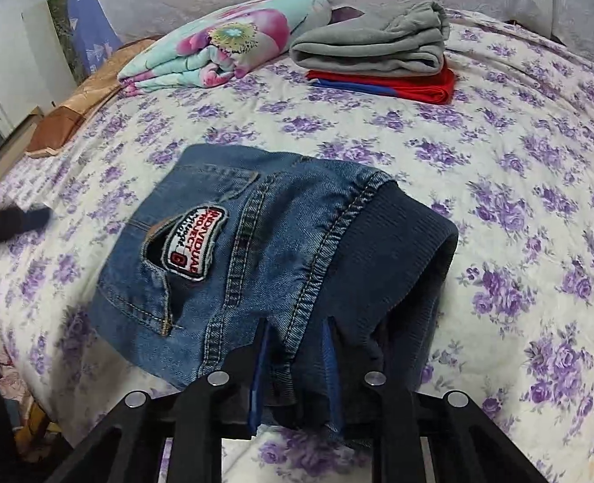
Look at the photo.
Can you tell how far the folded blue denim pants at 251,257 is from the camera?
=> Around 123 mm
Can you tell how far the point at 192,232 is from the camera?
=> Around 131 mm
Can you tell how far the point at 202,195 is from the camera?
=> Around 155 mm
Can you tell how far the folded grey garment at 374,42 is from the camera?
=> Around 295 mm
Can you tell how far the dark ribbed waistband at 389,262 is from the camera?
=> Around 111 mm
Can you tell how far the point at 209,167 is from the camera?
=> Around 171 mm
